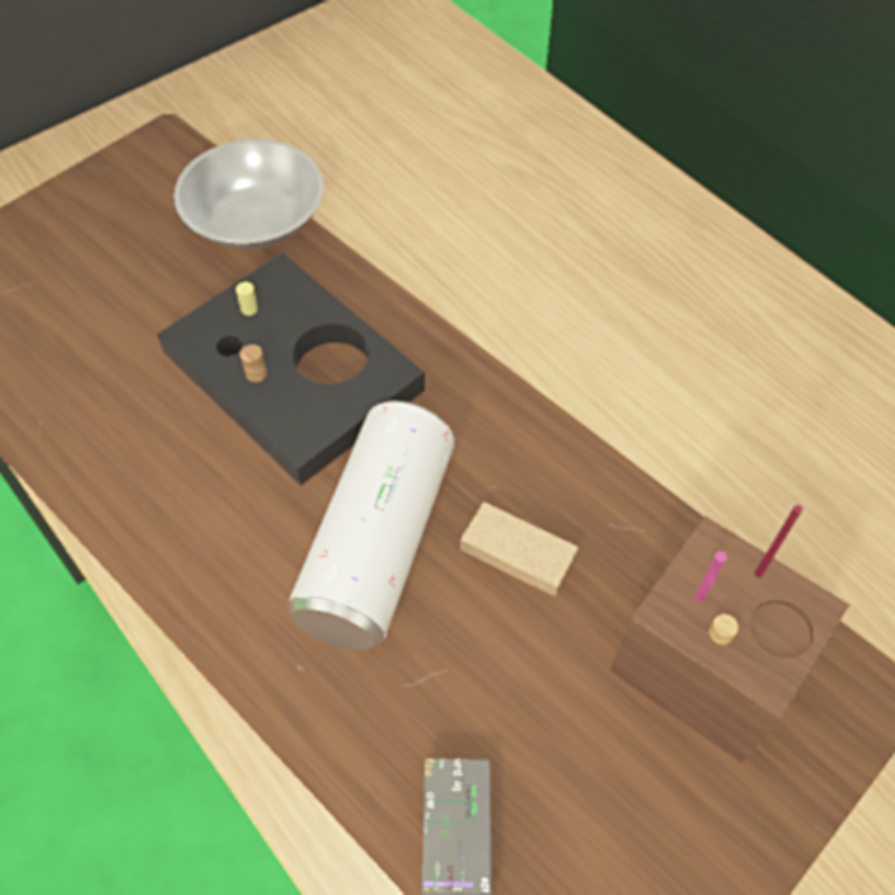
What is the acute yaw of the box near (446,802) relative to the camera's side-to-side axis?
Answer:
approximately 90°
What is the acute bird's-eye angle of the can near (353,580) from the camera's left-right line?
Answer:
approximately 73°
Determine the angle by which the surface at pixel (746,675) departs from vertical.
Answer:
approximately 90°
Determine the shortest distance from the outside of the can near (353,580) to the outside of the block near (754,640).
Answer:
approximately 12 centimetres
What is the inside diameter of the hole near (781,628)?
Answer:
approximately 3 centimetres
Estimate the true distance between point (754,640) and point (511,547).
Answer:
approximately 14 centimetres
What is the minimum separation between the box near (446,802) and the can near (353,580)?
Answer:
approximately 6 centimetres
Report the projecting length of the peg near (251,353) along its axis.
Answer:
approximately 2 centimetres
